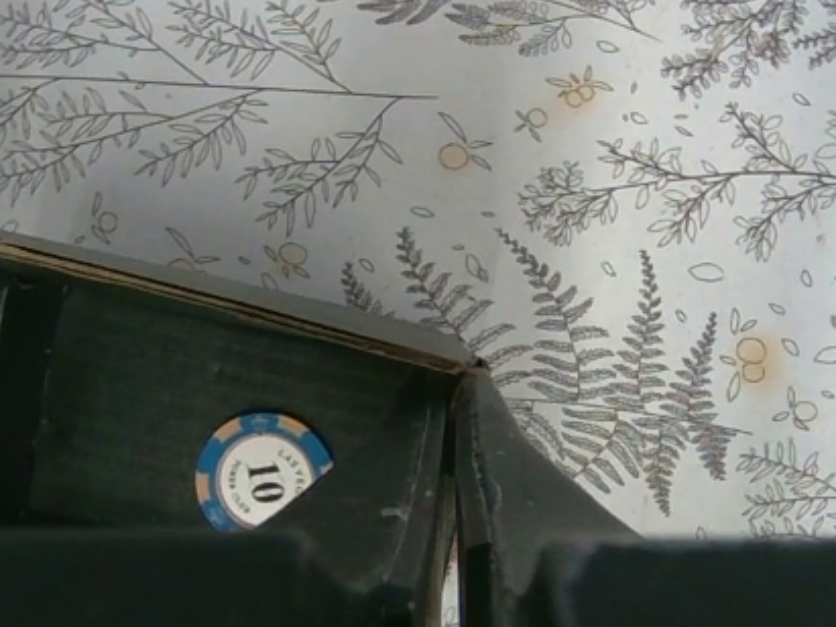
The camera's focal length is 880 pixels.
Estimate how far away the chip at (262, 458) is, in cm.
25.3
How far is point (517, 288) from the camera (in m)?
0.262
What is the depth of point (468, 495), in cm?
9.4
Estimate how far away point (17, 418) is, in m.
0.247
